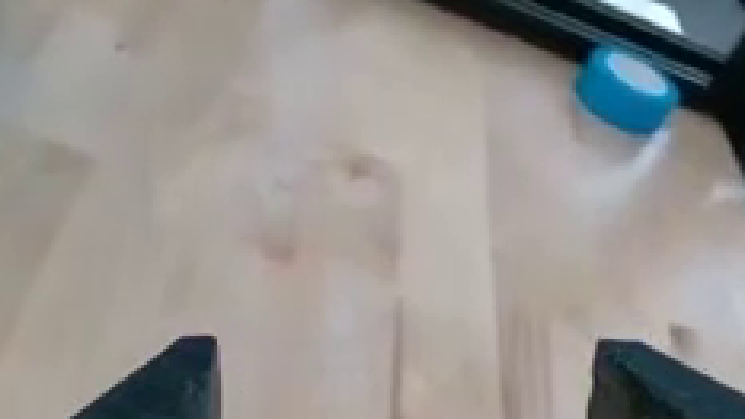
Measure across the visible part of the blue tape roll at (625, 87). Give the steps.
True span ≈ 6.1 cm
Edge pixels: (581, 68), (670, 113)
Span in pixels = √((670 − 581)² + (113 − 68)²) = 100 px
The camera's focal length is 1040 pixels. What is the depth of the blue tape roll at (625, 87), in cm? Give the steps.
Depth = focal length × true span ÷ span in pixels = 1040 × 6.1 ÷ 100 = 63.4 cm
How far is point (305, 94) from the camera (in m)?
0.539
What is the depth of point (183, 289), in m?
0.398
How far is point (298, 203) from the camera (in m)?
0.466
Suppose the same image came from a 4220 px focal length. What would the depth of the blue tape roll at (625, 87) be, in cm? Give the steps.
Depth = focal length × true span ÷ span in pixels = 4220 × 6.1 ÷ 100 = 257.4 cm
